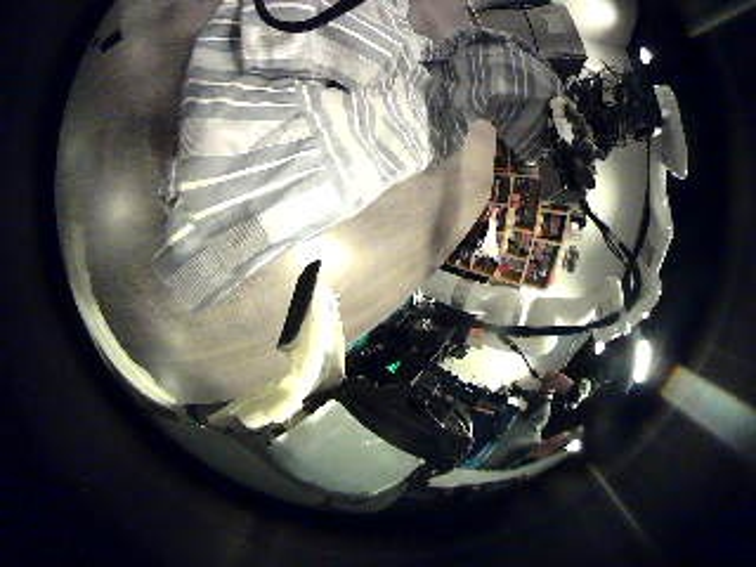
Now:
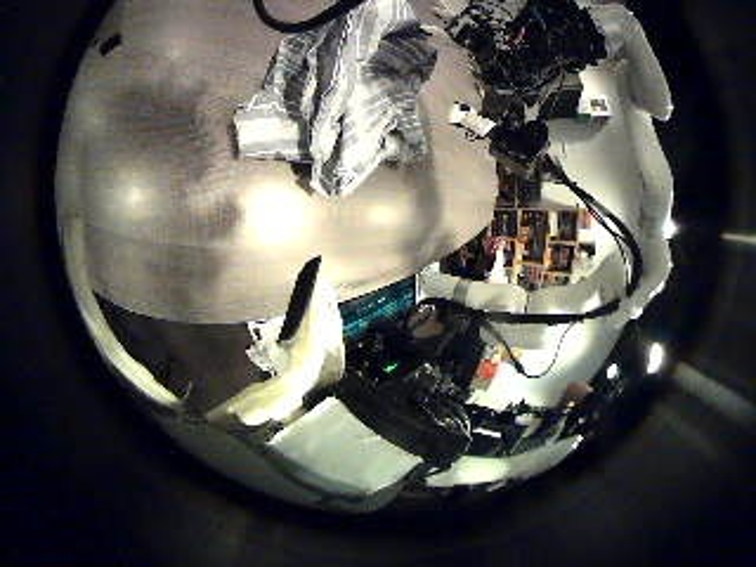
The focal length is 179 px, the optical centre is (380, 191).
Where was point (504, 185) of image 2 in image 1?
[498, 152]
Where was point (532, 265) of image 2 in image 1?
[523, 232]
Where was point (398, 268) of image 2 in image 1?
[396, 298]
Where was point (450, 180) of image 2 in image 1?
[453, 177]
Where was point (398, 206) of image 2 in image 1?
[394, 238]
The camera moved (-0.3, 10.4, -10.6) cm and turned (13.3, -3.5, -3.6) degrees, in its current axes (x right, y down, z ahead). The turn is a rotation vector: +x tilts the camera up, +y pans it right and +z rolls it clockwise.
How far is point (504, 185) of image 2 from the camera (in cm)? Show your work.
In image 1: (498, 152)
Lens distortion: too large to triangulate
Depth: about 209.7 cm
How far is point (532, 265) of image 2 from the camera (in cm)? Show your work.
In image 1: (523, 232)
Lens distortion: too large to triangulate
Depth: about 165.3 cm
